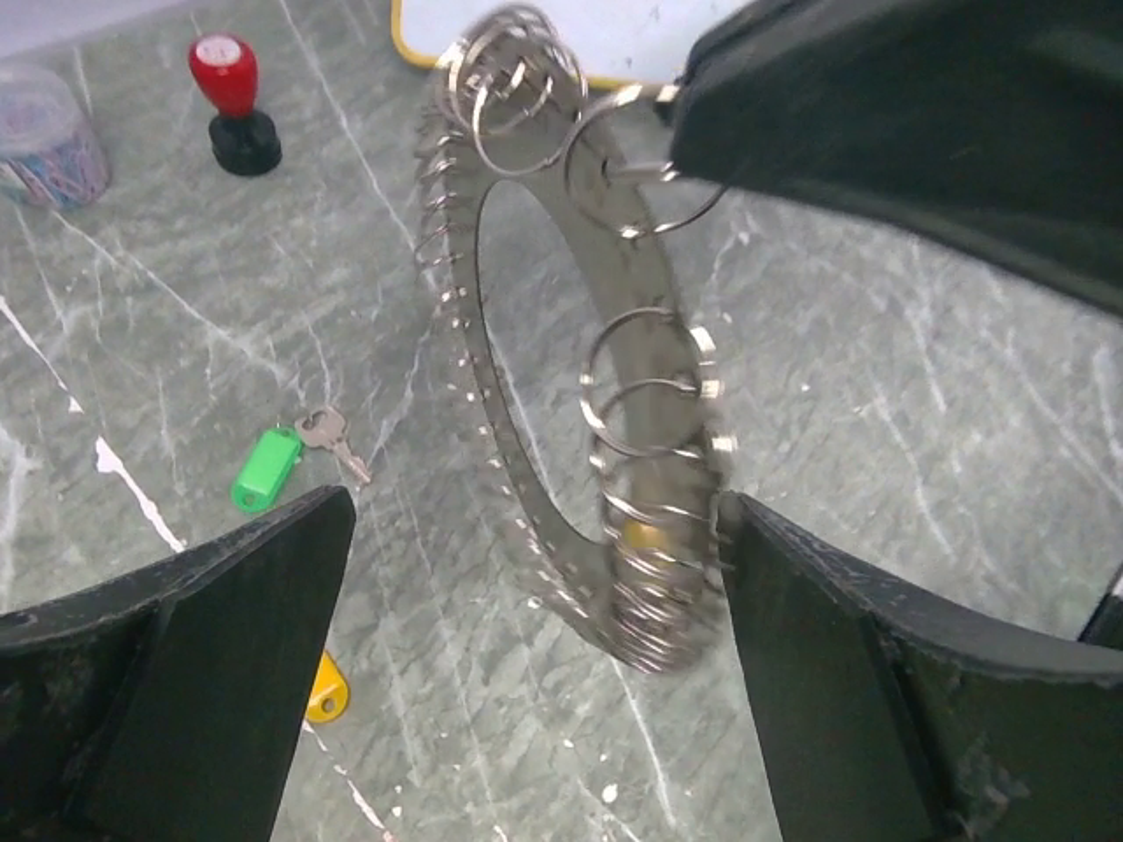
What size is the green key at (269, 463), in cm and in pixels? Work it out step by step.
Actual span: about 4.7 cm
Endpoints: (244, 509), (290, 428)
Apparent span = sqrt((290 - 244)^2 + (509 - 428)^2) = 93 px
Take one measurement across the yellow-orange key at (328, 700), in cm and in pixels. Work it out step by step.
Actual span: about 2.4 cm
Endpoints: (322, 723), (337, 669)
Apparent span = sqrt((337 - 322)^2 + (723 - 669)^2) = 56 px
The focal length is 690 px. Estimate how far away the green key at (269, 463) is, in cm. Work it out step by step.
Distance = focal length * actual span / apparent span = 690 * 4.7 / 93 = 34.9 cm
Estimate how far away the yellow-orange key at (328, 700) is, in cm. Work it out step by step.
Distance = focal length * actual span / apparent span = 690 * 2.4 / 56 = 29.6 cm
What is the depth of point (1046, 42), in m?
0.065
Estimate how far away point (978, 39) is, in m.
0.065
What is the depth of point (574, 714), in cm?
33.1
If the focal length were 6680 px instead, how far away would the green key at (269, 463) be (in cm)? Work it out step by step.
Distance = focal length * actual span / apparent span = 6680 * 4.7 / 93 = 337.6 cm
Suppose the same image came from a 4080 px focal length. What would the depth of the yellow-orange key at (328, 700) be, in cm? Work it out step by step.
Distance = focal length * actual span / apparent span = 4080 * 2.4 / 56 = 174.9 cm
